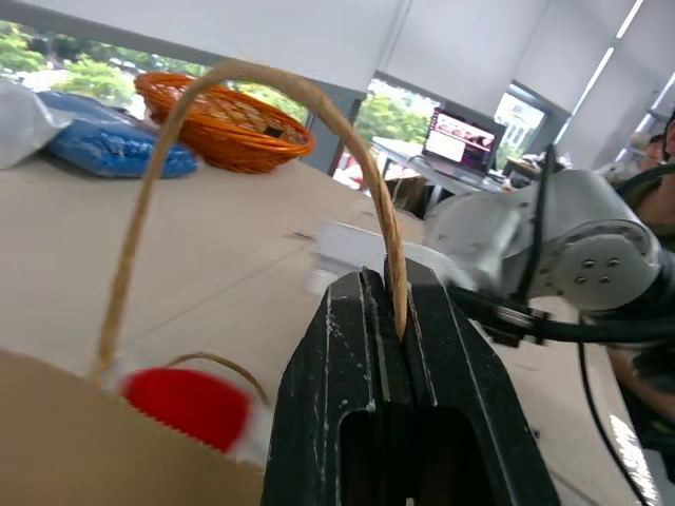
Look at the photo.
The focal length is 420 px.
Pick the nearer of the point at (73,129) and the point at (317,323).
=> The point at (317,323).
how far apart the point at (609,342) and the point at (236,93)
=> About 27.4 inches.
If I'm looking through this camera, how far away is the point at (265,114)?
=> About 29.1 inches.
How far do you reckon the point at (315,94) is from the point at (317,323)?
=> About 1.6 inches.
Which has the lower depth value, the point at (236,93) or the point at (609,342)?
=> The point at (609,342).
